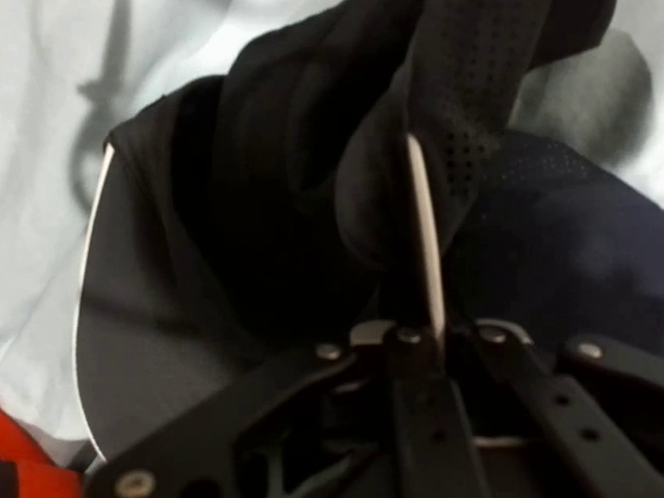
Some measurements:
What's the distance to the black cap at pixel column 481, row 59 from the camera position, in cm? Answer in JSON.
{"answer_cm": 14}
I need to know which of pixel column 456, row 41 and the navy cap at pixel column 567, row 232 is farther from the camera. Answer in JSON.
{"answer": "navy cap at pixel column 567, row 232"}
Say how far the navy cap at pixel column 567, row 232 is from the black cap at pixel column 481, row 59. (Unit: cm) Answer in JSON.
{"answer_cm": 7}
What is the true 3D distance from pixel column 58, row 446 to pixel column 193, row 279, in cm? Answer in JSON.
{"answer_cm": 13}
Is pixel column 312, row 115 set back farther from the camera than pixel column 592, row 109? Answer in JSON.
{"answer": false}
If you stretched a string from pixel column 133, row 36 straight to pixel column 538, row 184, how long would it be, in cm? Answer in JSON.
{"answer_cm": 18}
